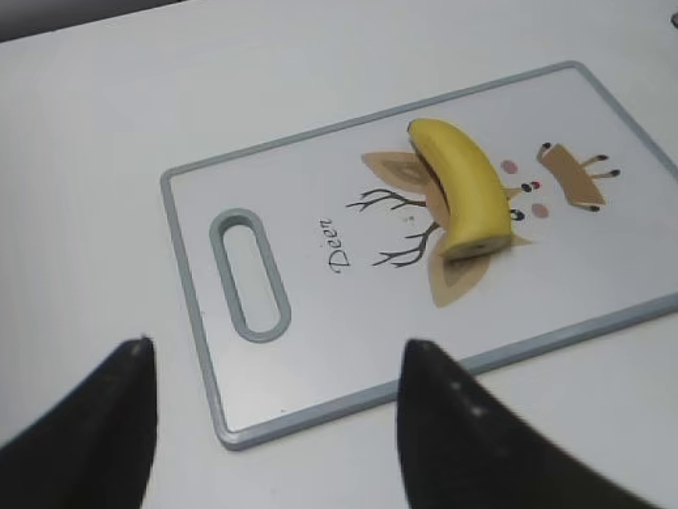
> Suppose the banana gets carried past the grey loop handle to its far side. Would it go left or right across the image?
left
> Trimming the picture from its right side, which would disappear sooner: the grey loop handle or the banana?
the banana
